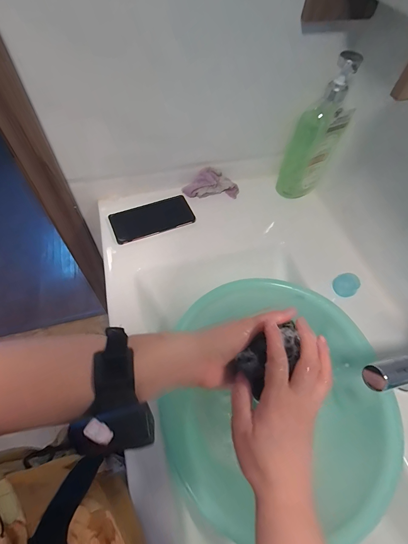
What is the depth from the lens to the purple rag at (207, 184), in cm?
64.3
